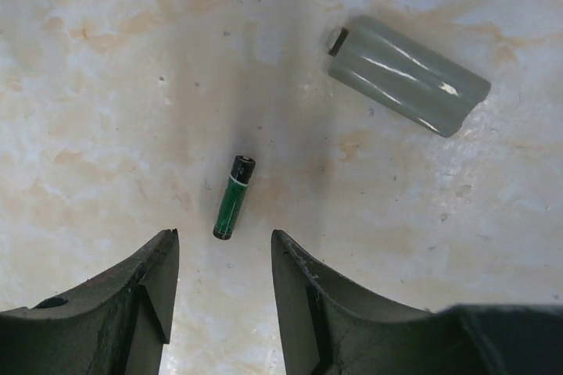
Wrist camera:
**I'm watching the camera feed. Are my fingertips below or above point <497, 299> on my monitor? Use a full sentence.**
In the picture, the fingertips are above point <497, 299>.

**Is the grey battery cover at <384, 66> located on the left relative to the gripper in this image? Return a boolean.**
false

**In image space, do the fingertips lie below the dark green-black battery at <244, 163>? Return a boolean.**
True.

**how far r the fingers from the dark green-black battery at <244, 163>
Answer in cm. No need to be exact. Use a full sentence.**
The gap between the jaw tips and the dark green-black battery at <244, 163> is about 3 cm.

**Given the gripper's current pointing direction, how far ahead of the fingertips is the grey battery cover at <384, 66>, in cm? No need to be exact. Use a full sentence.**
Along the gripper's pointing direction, the grey battery cover at <384, 66> lies ahead of the fingertips by 4 cm.

